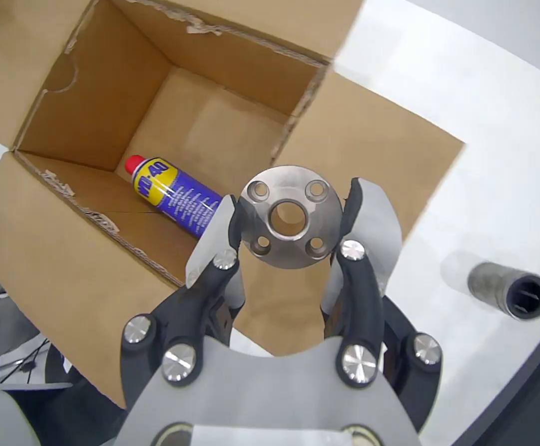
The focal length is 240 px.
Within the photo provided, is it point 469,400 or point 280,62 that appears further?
point 469,400

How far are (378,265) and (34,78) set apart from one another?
1.349 feet

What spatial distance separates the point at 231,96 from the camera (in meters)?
0.367

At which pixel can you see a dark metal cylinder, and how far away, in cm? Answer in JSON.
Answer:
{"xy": [509, 288], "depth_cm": 22.4}

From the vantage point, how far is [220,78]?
1.114 ft

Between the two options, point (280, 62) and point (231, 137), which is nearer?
point (280, 62)

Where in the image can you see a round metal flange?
[290,217]

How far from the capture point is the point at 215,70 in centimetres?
31.9

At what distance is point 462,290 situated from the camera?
29.8 centimetres

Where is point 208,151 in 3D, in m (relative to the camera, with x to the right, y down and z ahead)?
(-0.100, -0.114, 0.376)

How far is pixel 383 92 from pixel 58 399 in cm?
100.6

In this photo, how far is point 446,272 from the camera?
30.3 centimetres

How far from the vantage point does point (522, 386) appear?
284mm

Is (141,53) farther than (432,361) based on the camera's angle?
Yes

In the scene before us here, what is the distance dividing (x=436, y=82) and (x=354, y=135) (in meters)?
0.252

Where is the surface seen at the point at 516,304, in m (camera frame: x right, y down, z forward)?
(0.261, 0.089, 0.231)

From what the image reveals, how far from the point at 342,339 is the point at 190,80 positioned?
447mm

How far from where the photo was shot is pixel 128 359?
0.071 meters

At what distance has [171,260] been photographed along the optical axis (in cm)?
25.0
